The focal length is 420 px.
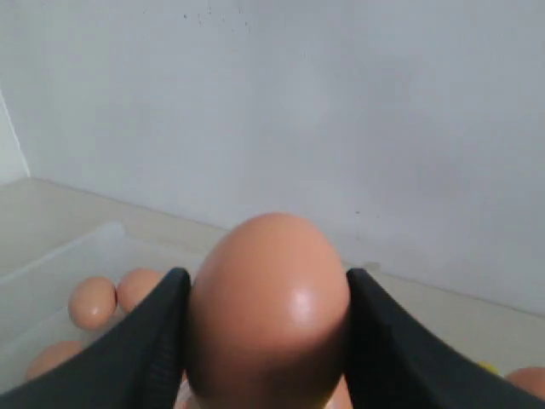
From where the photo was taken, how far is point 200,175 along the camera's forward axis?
575mm

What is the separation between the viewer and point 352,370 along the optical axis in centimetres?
10.9

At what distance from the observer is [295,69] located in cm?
42.5

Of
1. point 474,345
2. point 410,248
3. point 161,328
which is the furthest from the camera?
point 410,248

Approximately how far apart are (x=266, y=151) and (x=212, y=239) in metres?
0.156

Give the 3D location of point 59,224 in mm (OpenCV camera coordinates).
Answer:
(-338, 60, 674)

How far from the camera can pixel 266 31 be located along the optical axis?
0.430 meters

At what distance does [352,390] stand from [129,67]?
56.3 centimetres

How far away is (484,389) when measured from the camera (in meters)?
0.065

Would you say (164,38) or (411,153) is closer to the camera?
(411,153)

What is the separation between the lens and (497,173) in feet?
1.132

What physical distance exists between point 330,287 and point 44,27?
738 millimetres

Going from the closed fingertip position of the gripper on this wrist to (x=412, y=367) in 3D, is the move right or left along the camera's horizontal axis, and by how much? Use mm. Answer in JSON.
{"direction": "right", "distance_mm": 24}

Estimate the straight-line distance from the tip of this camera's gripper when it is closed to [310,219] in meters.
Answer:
0.366

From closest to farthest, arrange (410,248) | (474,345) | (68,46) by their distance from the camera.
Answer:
(474,345) < (410,248) < (68,46)

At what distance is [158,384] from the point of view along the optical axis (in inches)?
3.45

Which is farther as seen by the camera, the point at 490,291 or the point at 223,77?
the point at 223,77

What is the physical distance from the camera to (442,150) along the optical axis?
365mm

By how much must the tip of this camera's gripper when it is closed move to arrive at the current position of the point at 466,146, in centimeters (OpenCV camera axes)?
(16.3, -6.6, 23.2)

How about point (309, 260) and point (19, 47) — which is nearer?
point (309, 260)

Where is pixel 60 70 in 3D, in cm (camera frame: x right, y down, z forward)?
(-34.3, -19.0, 69.1)

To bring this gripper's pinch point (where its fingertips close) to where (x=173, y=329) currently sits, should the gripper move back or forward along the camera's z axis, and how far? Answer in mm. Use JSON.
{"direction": "back", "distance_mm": 23}

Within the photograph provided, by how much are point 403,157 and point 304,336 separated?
1.048ft

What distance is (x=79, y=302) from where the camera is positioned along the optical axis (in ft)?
1.263

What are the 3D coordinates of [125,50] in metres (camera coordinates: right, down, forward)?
(-0.198, -0.185, 0.574)

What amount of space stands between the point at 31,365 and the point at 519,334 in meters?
0.377

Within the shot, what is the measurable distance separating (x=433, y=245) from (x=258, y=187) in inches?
8.37
